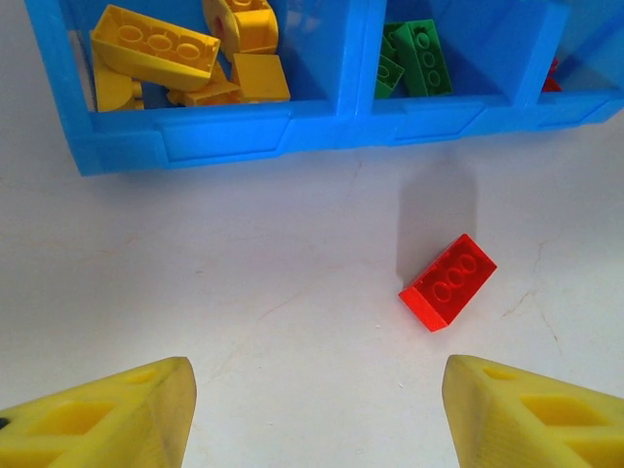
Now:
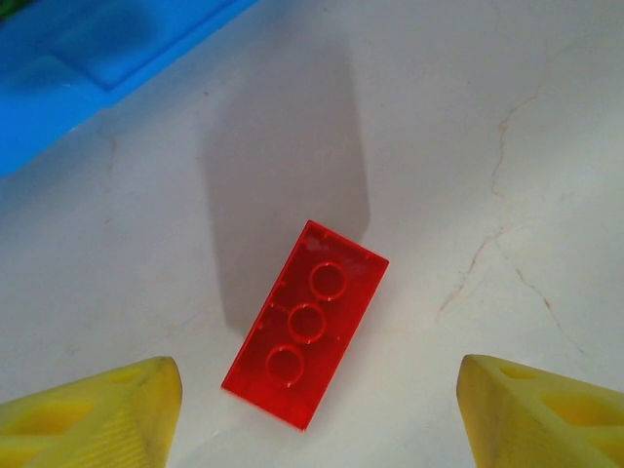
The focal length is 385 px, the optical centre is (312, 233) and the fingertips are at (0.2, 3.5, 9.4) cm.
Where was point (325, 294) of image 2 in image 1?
[466, 268]
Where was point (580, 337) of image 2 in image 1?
[571, 362]
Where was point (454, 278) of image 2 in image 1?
[511, 303]
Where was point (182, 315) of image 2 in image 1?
[374, 257]
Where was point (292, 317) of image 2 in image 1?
[449, 272]
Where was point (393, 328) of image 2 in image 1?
[479, 313]
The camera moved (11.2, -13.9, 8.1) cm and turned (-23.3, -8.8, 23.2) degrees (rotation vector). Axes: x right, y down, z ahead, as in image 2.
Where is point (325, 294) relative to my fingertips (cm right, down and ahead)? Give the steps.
In image 1: (466, 268)
Lens distortion: small
Corrected for the turn = (466, 268) rotated by (23.3, 8.8, -23.2) degrees = (523, 17)
Parallax in y = 17 - 294 = -277 px
Pixels from centre = 17 - 233 = -216 px
Depth = (focal length * move down - pixels from centre * move ahead) / parallax = (385 * (-13.9) - (-216) * 8.1) / (-277) = (-5351.5 - (-1749.6)) / (-277) = -3601.9 / (-277) = 13.0 cm
Right of the camera = (x - centre x) * depth / focal length = (325 - 312) * 13.0 / 385 = 0.4 cm
Down from the camera = (y - centre y) * depth / focal length = (294 - 233) * 13.0 / 385 = 2.1 cm
Offset = (right, down, depth) - fingertips = (0.4, 2.1, 13.0) - (0.2, 3.5, 9.4) = (0.2, -1.4, 3.6) cm
Between the fingers? no
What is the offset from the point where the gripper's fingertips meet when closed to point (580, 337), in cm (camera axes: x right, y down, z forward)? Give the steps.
In image 1: (571, 362)
Lens distortion: small
Corrected for the turn = (571, 362) rotated by (23.3, 8.8, -23.2) degrees = (670, 71)
Parallax in y = 71 - 337 = -266 px
Pixels from centre = 71 - 233 = -162 px
Depth = (focal length * move down - pixels from centre * move ahead) / parallax = (385 * (-13.9) - (-162) * 8.1) / (-266) = (-5351.5 - (-1312.2)) / (-266) = -4039.3 / (-266) = 15.2 cm
Right of the camera: about 10.7 cm
Down from the camera: about 4.2 cm
Offset = (right, down, depth) - fingertips = (10.7, 4.2, 15.2) - (0.2, 3.5, 9.4) = (10.5, 0.7, 5.8) cm
Between the fingers? no
